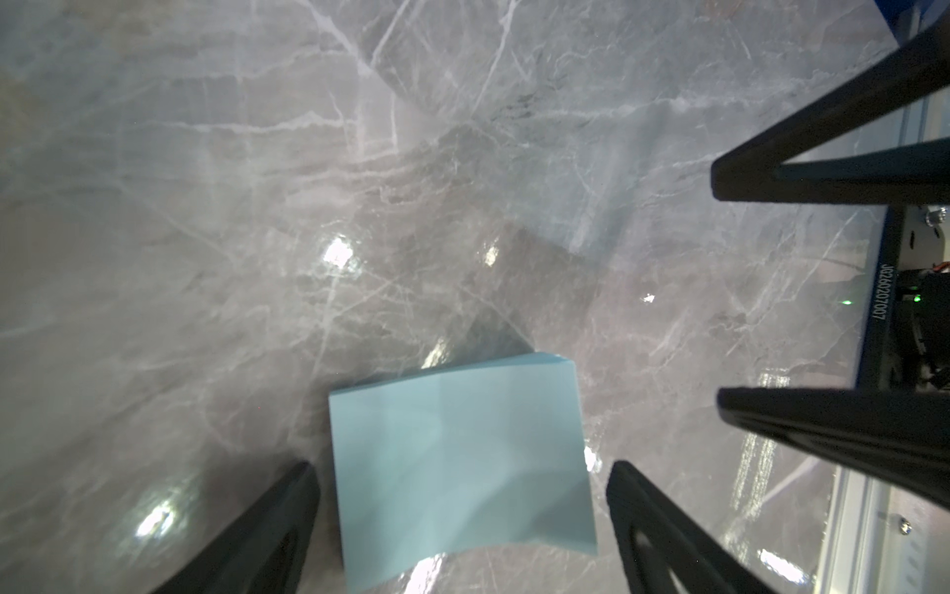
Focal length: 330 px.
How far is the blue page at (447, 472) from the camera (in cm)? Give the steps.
Real size: about 7.4 cm
Endpoints: (337, 490), (582, 450)
Size in the image = sqrt((582 - 337)^2 + (490 - 450)^2) = 248 px
Depth = focal length * real size / size in the image = 330 * 7.4 / 248 = 9.8 cm
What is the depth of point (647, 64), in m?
0.171
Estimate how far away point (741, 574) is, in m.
0.061
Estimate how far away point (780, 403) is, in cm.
6.8
